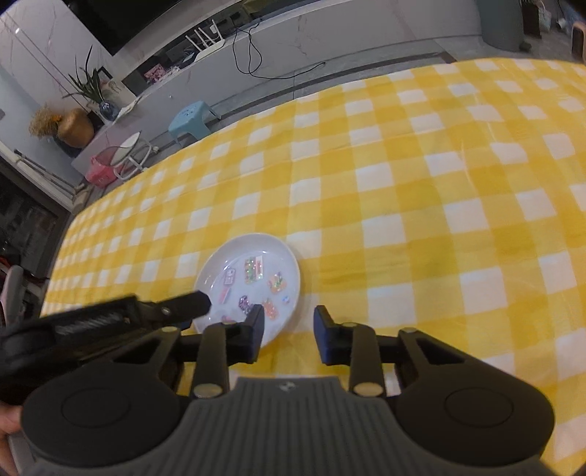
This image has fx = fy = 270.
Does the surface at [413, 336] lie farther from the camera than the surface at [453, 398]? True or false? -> True
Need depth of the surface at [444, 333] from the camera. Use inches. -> Approximately 5.8 inches
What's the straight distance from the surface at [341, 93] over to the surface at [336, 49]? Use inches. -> Approximately 48.6 inches
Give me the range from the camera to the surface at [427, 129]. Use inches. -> Approximately 8.8 inches
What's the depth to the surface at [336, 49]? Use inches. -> Approximately 46.2 inches
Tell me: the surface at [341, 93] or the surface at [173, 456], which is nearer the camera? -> The surface at [173, 456]
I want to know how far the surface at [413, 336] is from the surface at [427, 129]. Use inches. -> Approximately 8.7 inches
